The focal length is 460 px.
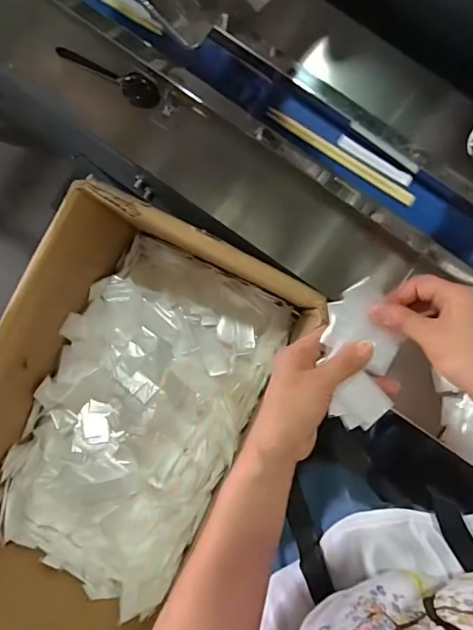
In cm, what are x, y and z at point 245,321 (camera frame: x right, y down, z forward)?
(1.3, 0.9, 65.8)

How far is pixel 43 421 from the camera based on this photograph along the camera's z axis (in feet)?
2.335

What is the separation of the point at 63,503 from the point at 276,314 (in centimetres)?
44.8

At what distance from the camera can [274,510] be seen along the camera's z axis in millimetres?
368

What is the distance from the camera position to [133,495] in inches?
26.87

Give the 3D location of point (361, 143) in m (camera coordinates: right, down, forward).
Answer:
(0.143, -0.195, 0.516)

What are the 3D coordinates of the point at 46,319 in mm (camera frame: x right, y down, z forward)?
(-233, 5, 573)

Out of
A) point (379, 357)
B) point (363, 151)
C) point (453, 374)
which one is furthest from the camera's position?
point (363, 151)

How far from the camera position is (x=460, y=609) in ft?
0.876

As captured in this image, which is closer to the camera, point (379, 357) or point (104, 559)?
point (379, 357)

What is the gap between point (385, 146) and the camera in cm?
50.8

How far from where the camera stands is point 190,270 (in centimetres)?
66.4

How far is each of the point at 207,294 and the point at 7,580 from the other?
1.478ft

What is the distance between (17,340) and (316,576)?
15.47 inches

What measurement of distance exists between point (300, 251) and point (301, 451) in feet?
1.519

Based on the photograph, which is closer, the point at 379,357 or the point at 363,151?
the point at 379,357

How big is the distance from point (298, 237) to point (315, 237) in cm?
2.9

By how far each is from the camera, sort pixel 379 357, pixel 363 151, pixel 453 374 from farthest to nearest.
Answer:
pixel 363 151 → pixel 379 357 → pixel 453 374

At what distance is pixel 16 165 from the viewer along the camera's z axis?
152.0cm

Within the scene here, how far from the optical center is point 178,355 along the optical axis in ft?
2.119

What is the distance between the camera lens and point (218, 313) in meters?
0.663

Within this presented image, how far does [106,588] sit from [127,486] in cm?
13.6
